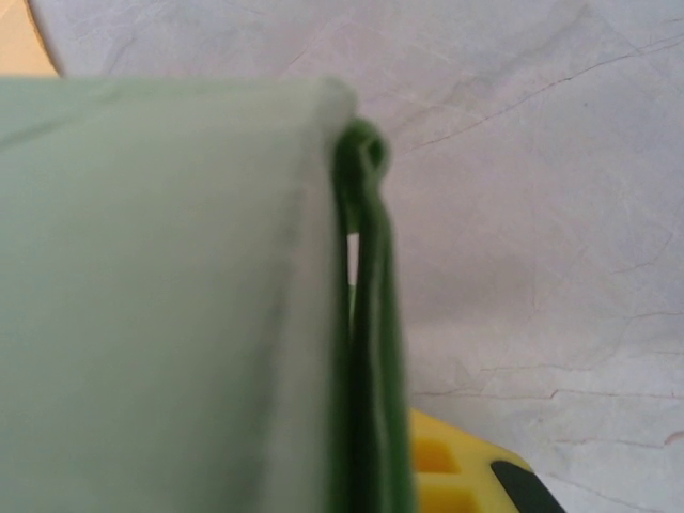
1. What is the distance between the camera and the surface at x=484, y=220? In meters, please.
roughly 0.159 meters
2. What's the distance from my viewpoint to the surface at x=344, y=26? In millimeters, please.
roughly 183 millimeters
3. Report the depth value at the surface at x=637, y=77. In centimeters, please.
roughly 14.5 centimeters
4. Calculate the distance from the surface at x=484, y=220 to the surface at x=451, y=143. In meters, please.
roughly 0.033 meters
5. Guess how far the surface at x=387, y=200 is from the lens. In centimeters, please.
roughly 17.2 centimeters
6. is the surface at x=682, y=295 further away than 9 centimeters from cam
yep
